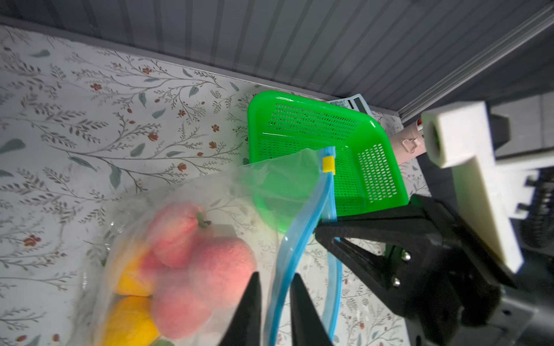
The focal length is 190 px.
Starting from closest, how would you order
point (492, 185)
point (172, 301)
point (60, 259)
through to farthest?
1. point (492, 185)
2. point (172, 301)
3. point (60, 259)

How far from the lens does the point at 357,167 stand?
1.786 feet

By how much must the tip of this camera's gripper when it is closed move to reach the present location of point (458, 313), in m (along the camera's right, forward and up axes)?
(0.095, 0.006, -0.019)

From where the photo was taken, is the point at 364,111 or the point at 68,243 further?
the point at 364,111

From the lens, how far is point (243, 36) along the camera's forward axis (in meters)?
0.43

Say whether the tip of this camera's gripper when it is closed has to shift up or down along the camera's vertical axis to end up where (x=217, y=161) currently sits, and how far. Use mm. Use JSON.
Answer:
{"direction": "up", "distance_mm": 72}

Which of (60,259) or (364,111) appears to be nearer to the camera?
(60,259)

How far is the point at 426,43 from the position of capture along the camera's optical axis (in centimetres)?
52.5

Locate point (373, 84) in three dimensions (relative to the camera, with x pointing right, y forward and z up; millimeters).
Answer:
(318, 638, 273)

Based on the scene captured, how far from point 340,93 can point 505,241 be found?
631 mm

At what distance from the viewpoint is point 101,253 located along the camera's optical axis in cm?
27.3

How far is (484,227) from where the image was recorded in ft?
0.35

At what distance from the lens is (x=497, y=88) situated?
57.7 cm

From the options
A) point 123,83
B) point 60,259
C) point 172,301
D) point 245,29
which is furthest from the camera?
point 245,29

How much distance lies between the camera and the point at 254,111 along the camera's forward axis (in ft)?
1.16

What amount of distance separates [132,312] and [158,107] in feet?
1.06

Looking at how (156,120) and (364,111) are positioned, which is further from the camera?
(364,111)

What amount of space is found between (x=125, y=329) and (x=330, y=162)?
0.834 ft

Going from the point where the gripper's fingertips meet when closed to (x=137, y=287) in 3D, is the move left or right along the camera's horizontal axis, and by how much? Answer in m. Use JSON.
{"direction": "left", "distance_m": 0.154}

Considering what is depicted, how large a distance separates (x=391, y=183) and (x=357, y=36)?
348 mm

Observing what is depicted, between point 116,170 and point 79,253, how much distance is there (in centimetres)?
11.9

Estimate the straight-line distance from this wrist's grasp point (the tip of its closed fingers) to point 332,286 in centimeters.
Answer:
7.7

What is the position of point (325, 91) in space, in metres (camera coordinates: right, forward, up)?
(0.157, 0.633, 0.247)

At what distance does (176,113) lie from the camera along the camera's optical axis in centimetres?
39.3

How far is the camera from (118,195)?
0.30m

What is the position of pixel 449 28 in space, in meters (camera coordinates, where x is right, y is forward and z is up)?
(0.440, 0.495, 0.346)

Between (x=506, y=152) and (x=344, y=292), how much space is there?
1.314 feet
